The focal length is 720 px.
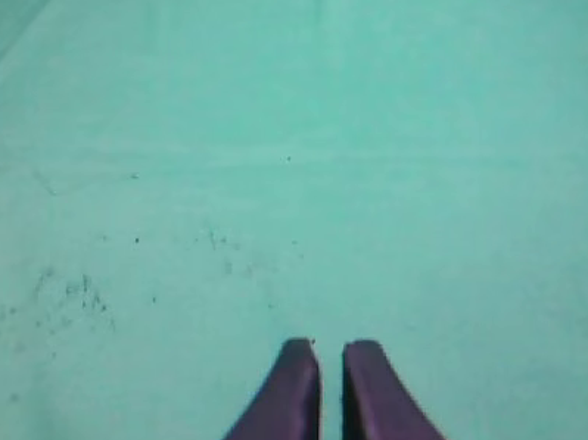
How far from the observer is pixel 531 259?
1.035 ft

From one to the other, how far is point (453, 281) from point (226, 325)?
3.90 inches

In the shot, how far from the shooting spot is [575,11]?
481 millimetres

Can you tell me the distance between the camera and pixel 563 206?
33.8cm

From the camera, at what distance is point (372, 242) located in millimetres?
338

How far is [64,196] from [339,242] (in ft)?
0.511

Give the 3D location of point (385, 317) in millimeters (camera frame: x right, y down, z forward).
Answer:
(38, 40, 303)

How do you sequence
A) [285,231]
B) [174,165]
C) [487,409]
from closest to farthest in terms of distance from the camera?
[487,409] → [285,231] → [174,165]

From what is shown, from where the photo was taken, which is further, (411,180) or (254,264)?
(411,180)

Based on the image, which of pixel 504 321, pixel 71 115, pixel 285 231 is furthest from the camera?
pixel 71 115

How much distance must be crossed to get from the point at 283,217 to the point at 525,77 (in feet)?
0.594

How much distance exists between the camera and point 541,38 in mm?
459

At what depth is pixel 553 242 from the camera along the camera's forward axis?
0.322 meters

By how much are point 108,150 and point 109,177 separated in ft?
0.089

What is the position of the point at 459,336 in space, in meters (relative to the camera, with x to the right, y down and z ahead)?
(0.066, 0.047, 0.290)

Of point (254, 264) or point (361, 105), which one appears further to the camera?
point (361, 105)

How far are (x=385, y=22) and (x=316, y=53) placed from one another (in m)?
0.060

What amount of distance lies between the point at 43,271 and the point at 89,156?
9.3cm

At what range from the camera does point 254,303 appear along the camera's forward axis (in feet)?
1.042

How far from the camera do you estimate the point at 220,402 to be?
0.924ft

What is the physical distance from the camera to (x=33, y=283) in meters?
0.345

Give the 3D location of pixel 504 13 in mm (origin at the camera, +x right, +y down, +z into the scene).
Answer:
(146, -143, 489)

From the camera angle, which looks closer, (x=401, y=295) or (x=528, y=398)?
(x=528, y=398)
